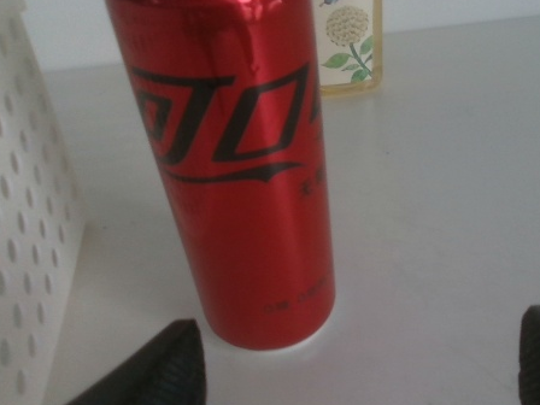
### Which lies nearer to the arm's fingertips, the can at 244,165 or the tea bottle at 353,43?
The can

